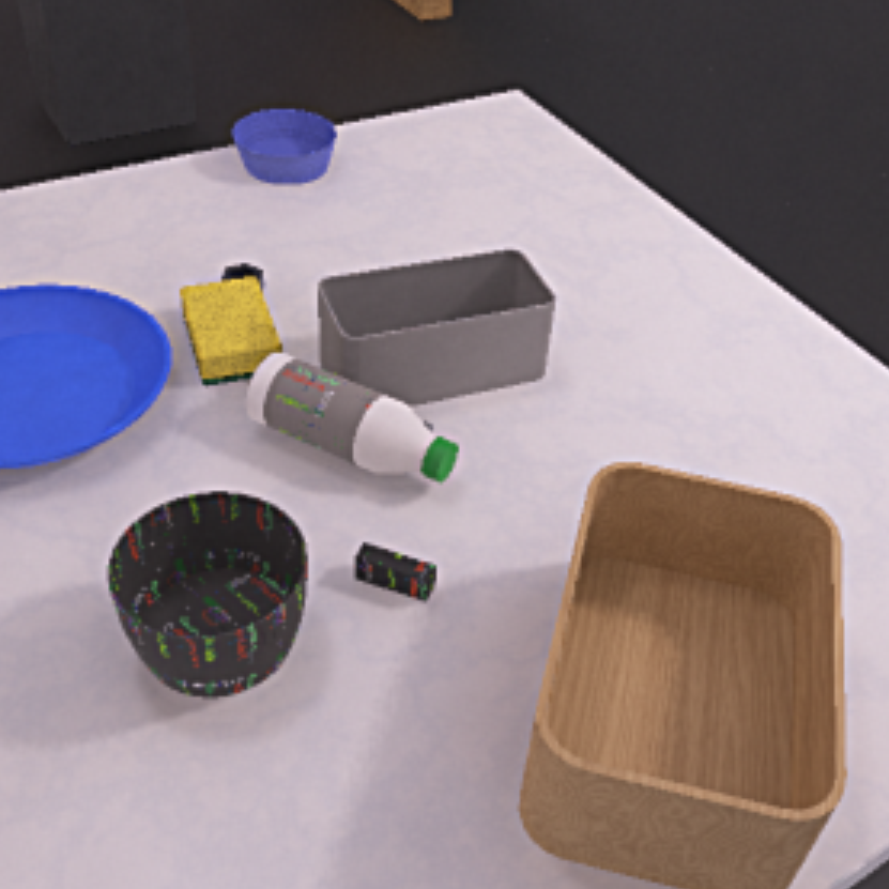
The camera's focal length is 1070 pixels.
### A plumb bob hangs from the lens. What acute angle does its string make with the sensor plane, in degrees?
43 degrees

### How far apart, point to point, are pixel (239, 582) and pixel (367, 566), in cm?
8.1 cm

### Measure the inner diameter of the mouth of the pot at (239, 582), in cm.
10.7 cm

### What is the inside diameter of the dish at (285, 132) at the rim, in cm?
9.8 cm

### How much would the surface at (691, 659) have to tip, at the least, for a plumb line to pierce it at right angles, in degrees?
0 degrees

